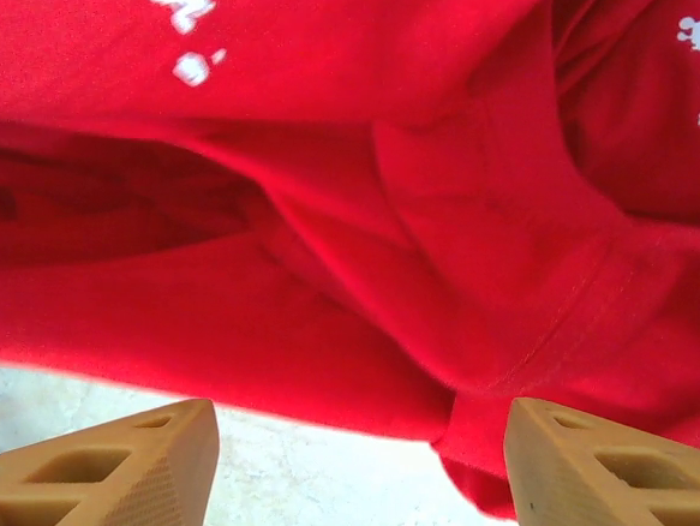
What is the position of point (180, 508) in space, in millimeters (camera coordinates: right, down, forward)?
(-28, 41, 80)

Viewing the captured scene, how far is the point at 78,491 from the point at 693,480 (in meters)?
0.082

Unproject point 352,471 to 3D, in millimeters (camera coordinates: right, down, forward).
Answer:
(1, 101, 232)

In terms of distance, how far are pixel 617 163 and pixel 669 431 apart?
79 mm

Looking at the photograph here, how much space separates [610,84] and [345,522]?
0.730ft

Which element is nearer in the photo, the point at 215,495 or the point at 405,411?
the point at 405,411

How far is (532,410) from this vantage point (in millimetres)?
84

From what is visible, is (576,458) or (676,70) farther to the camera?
(676,70)

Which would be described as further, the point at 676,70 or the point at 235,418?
the point at 235,418

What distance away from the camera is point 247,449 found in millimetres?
273

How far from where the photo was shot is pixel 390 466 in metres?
0.220

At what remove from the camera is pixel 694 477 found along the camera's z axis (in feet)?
0.209

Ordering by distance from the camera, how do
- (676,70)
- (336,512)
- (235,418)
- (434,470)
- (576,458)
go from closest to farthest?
1. (576,458)
2. (676,70)
3. (434,470)
4. (336,512)
5. (235,418)

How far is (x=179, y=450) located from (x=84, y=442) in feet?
0.047

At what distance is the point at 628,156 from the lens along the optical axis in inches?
5.63

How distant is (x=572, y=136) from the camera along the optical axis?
149 millimetres

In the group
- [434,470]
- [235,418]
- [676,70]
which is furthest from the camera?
[235,418]

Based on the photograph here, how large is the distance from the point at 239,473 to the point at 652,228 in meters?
0.248

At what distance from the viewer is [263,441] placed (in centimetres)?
26.5

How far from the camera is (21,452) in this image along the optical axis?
0.073m

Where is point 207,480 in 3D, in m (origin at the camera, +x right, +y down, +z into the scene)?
(-0.027, 0.042, 0.092)

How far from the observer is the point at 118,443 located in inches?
2.93
